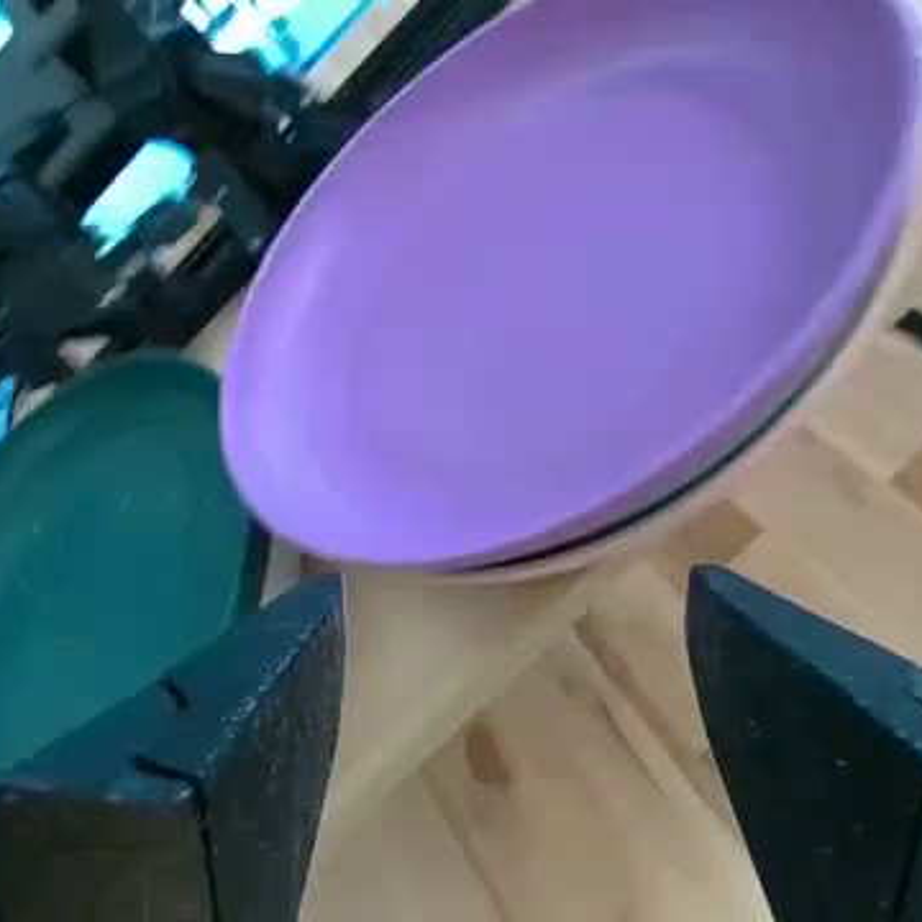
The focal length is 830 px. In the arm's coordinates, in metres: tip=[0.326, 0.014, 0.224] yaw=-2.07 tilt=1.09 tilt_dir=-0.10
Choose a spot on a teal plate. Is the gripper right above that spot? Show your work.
Teal plate: at (83, 572)
Going straight down, the gripper lands at: (906, 851)
Offset right in the image ≈ -0.208 m
Offset up in the image ≈ 0.086 m
Image right, in the arm's axes = (cos(yaw), sin(yaw)) = (cos(-2.07), sin(-2.07)) = (-0.479, -0.878)
Image up, in the arm's axes = (-sin(yaw), cos(yaw)) = (0.878, -0.479)
Move = offset right × image right + offset up × image up = -0.208 × (-0.479, -0.878) + 0.086 × (0.878, -0.479) = (0.175, 0.141) m
Goal = tip + move = (0.326, 0.014) + (0.175, 0.141) = (0.501, 0.155) m
Distance to move = √(0.175² + 0.141²) = 0.225 m
Lined up (within 0.02 m)? 0.225 ≥ 0.02, so no
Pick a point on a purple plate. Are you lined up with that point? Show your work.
Purple plate: at (580, 254)
Going straight down, the gripper lands at: (906, 851)
Offset right in the image ≈ -0.014 m
Offset up in the image ≈ 0.137 m
Image right, in the arm's axes = (cos(yaw), sin(yaw)) = (cos(-2.07), sin(-2.07)) = (-0.479, -0.878)
Image up, in the arm's axes = (-sin(yaw), cos(yaw)) = (0.878, -0.479)
Move = offset right × image right + offset up × image up = -0.014 × (-0.479, -0.878) + 0.137 × (0.878, -0.479) = (0.127, -0.053) m
Goal = tip + move = (0.326, 0.014) + (0.127, -0.053) = (0.453, -0.039) m
Distance to move = √(0.127² + (-0.053)²) = 0.138 m
Lined up (within 0.02 m)? 0.138 ≥ 0.02, so no
